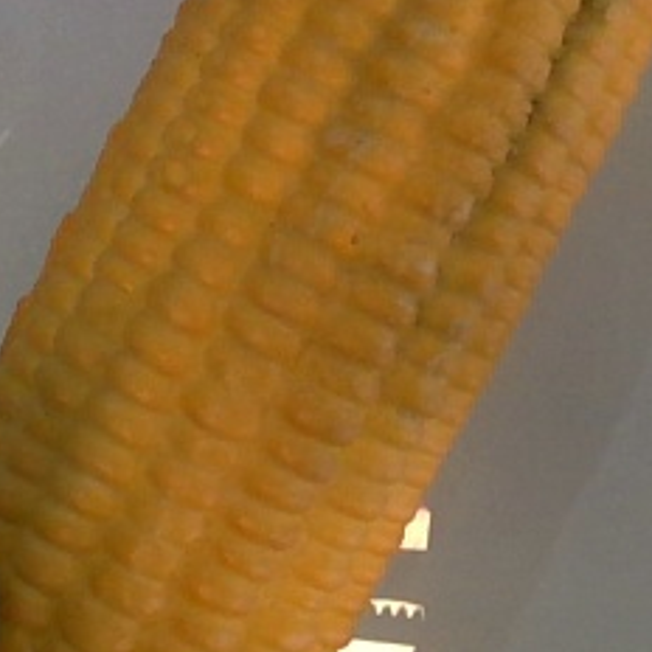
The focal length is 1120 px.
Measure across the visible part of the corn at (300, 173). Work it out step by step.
Physical size ≈ 4.3 cm
Opposite edges: (141, 88), (529, 297)
Apparent size = √((529 − 141)² + (297 − 88)²) = 441 px
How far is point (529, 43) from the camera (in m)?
0.100
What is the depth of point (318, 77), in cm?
9.9
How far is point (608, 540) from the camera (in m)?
0.154
